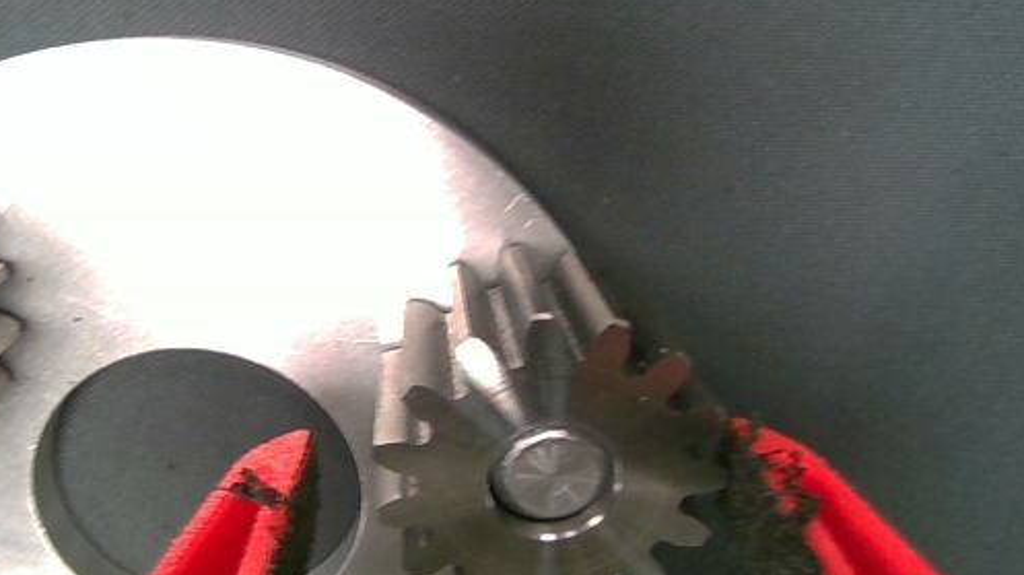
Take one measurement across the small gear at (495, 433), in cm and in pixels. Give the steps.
Real size ≈ 3.9 cm
Endpoints: (375, 438), (719, 426)
Size in pixels = √((719 − 375)² + (438 − 426)²) = 344 px
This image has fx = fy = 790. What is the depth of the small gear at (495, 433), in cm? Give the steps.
Depth = focal length × real size / size in pixels = 790 × 3.9 / 344 = 9.0 cm
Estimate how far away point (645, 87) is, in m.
0.114
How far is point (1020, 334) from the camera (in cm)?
12.9
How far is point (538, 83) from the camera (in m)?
0.113
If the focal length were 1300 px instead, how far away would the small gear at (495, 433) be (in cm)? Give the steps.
Depth = focal length × real size / size in pixels = 1300 × 3.9 / 344 = 14.7 cm
